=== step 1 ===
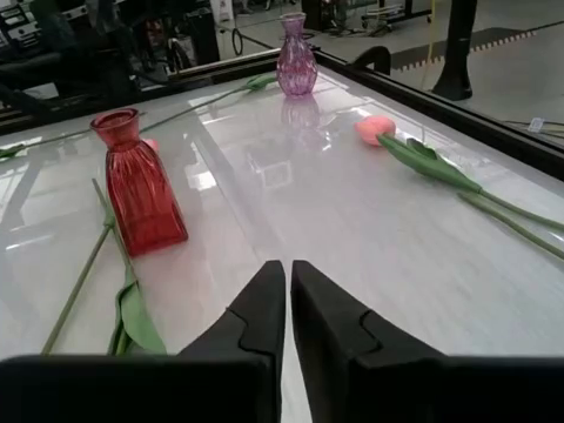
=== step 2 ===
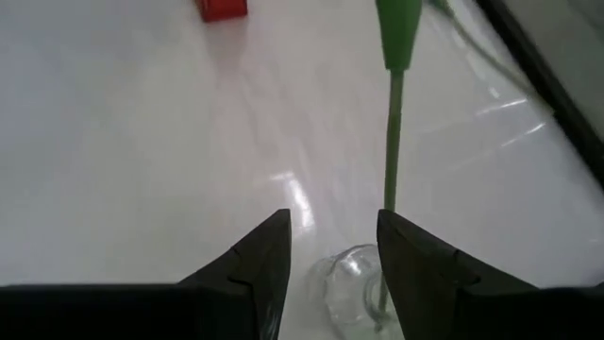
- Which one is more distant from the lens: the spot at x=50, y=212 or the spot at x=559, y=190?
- The spot at x=559, y=190 is the farther one.
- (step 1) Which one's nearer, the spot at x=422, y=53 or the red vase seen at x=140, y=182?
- Going with the red vase seen at x=140, y=182.
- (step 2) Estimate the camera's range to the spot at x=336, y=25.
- 37.4 cm.
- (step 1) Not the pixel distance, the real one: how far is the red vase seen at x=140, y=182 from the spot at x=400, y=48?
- Looks like 417.4 cm.
